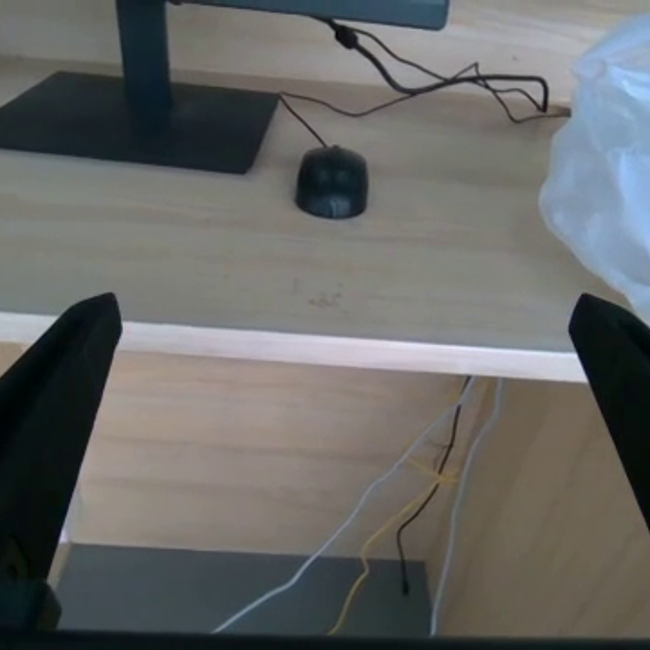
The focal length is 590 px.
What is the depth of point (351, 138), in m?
0.560
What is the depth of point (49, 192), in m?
0.417
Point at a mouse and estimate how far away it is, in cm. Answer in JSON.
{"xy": [333, 168], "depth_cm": 42.7}
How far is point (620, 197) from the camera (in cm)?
32.7
